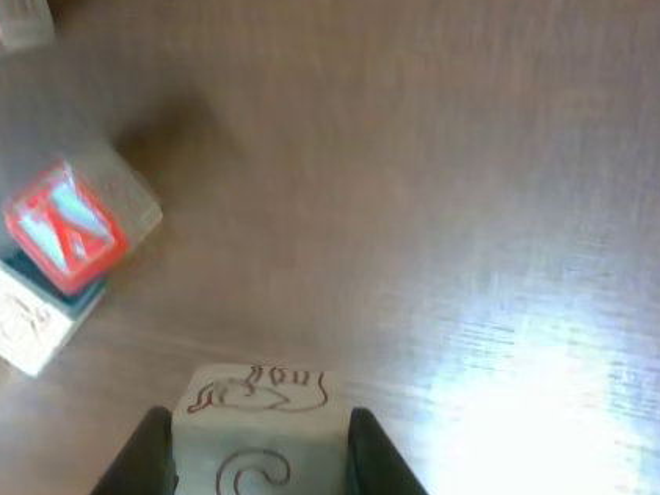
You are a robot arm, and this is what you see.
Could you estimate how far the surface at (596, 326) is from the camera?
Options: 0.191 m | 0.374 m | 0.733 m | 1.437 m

0.191 m

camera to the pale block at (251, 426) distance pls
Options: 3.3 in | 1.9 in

3.3 in

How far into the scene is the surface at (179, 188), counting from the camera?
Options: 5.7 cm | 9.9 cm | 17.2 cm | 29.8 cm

17.2 cm

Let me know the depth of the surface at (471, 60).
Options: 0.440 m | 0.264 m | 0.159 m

0.159 m

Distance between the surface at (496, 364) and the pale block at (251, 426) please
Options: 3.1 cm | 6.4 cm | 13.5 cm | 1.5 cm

13.5 cm

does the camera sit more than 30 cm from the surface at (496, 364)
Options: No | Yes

No

